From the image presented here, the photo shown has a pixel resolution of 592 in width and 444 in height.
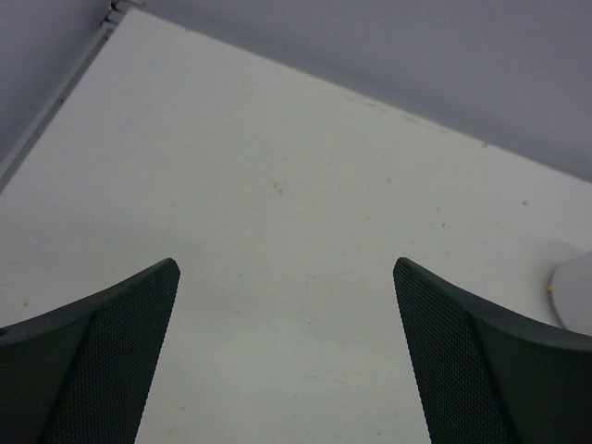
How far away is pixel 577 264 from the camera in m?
0.53

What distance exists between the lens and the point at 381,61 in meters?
0.61

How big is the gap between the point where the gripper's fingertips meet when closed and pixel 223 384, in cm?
28.6

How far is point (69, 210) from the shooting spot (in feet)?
1.36

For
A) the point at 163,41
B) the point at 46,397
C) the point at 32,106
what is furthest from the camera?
the point at 163,41

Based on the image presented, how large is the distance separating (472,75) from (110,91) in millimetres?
564

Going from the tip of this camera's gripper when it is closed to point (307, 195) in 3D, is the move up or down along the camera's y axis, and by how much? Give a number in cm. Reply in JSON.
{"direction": "up", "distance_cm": 6.6}

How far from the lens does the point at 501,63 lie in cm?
57.3

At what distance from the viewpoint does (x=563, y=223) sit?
63.9cm

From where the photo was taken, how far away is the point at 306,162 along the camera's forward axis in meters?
0.54

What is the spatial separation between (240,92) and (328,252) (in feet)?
0.93

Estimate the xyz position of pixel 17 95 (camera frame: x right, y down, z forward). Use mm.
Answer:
(-360, -163, 450)

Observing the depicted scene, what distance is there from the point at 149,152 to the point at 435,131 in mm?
477

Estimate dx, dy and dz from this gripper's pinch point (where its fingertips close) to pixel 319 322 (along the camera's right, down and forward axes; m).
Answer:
(0.030, 0.095, 0.292)

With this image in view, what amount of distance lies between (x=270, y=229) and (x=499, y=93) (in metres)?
0.47

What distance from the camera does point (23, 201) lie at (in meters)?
0.40

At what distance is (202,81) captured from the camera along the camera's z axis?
0.54 metres

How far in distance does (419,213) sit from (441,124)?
0.702ft

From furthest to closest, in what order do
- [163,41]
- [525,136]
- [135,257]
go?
[525,136] > [163,41] > [135,257]

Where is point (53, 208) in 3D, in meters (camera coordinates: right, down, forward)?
(-0.285, -0.019, 0.409)

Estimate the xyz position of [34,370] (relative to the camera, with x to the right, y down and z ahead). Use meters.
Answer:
(-0.052, 0.028, 0.070)

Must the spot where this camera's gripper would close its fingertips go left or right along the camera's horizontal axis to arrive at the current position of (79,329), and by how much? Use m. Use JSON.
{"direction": "left", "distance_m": 0.044}

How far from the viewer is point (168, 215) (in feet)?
1.45

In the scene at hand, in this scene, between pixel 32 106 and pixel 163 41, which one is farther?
pixel 163 41

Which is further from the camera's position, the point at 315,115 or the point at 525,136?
the point at 525,136

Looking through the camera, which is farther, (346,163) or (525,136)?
(525,136)

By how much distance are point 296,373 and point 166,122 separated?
37.0 centimetres
